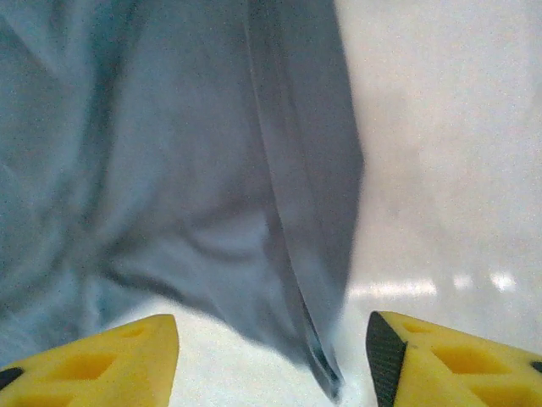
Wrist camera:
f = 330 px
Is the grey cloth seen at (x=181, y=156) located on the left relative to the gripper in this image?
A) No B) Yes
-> B) Yes
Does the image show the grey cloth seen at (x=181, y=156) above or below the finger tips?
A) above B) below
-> A) above
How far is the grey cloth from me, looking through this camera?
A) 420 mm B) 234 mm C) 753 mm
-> B) 234 mm
